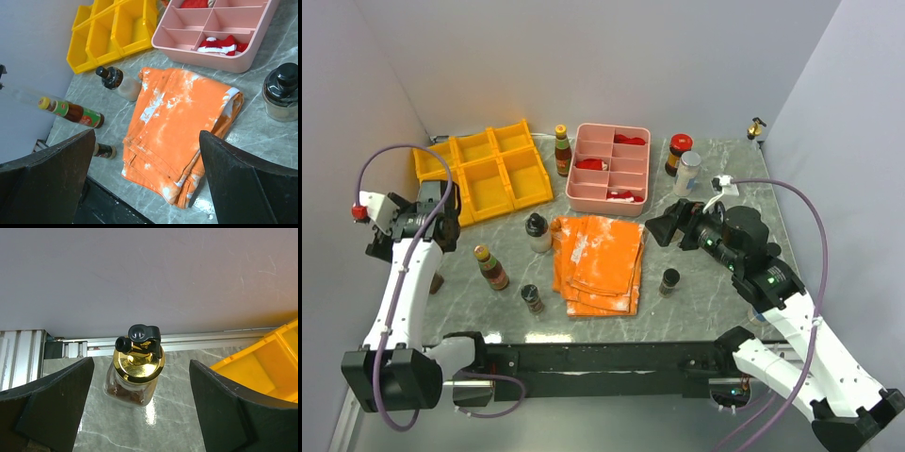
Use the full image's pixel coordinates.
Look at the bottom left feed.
Prompt: Give me the side offset to the yellow tray @ (260, 363), measured from the fingertips. Roughly is fine.
Response: 27 centimetres right.

Prompt: how far do I still have to push forward to be even with the yellow tray @ (260, 363)
Roughly is fine.
Response: 15 centimetres.

Prompt: Estimate how far from the lens the gold-capped jar @ (138, 363) is. Roughly is fine.
Response: 12 centimetres.

